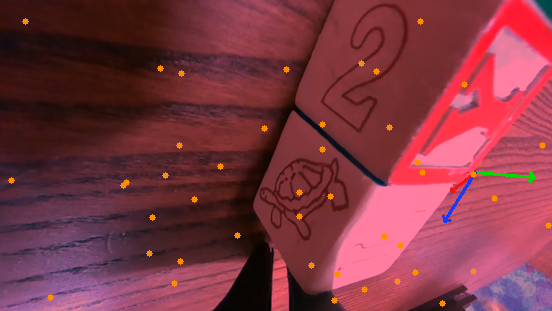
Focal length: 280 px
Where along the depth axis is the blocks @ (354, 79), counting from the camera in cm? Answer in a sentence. I'd estimate 5.2cm.
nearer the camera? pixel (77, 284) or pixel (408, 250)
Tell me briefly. pixel (77, 284)
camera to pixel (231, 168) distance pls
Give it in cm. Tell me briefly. 6.9cm, roughly.
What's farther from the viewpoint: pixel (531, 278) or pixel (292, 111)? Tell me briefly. Farther: pixel (531, 278)
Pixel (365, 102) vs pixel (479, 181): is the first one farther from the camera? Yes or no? No.
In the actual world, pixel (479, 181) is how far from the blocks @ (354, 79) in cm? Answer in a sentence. It comes to 15.3cm.
